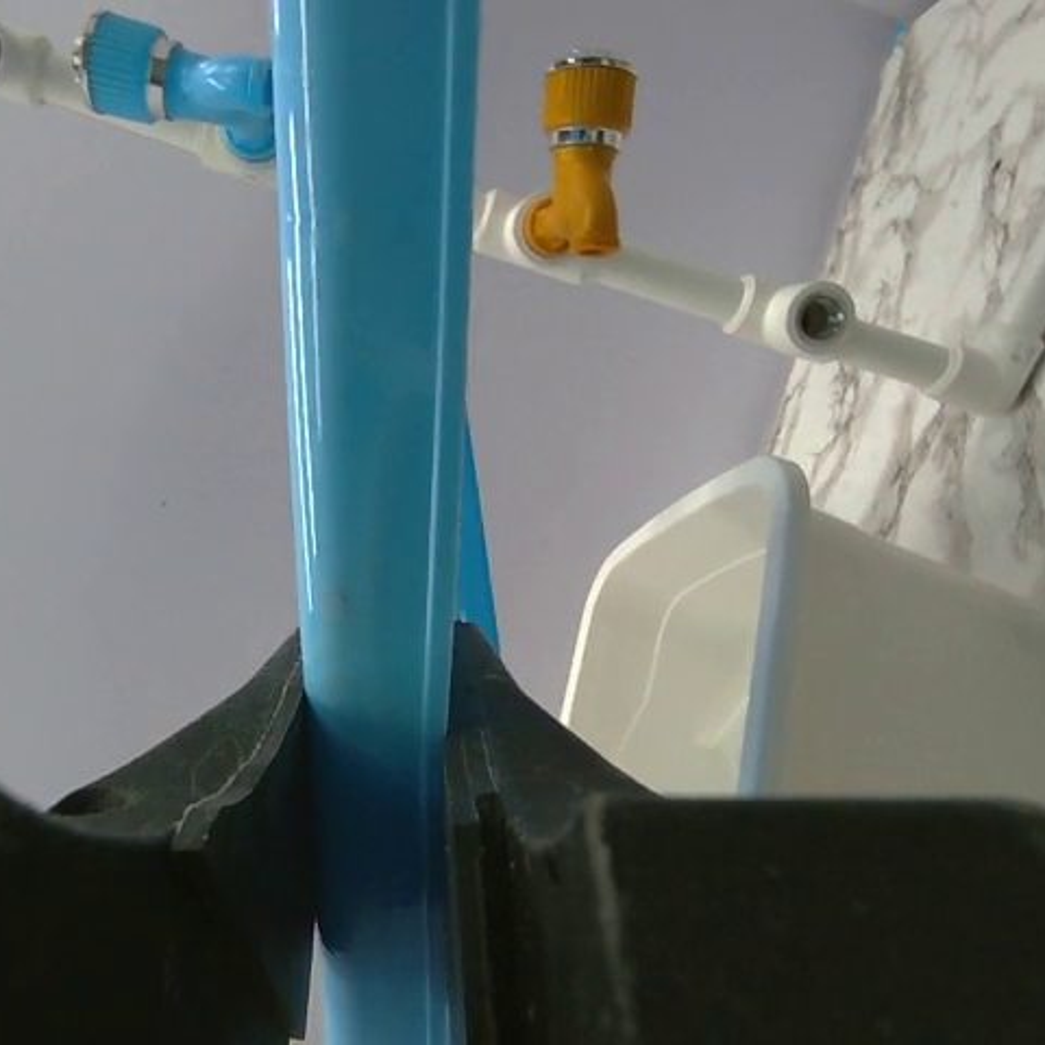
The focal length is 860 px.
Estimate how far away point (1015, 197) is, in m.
0.544
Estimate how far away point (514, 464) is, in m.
0.767
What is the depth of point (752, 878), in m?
0.031
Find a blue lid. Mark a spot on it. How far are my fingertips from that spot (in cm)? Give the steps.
Where the fingertips would meet: pixel (395, 640), depth: about 14.9 cm
Blue lid: pixel (373, 327), depth: about 8.4 cm
Ahead = object depth - fingertip depth = 8.4 - 14.9 = -6.5 cm
Right of the fingertips: about 0.1 cm
Down from the fingertips: about -3.9 cm
Distance = sqrt(ahead^2 + right^2 + down^2) = sqrt((-6.5)^2 + 0.1^2 + (-3.9)^2) = 7.6 cm
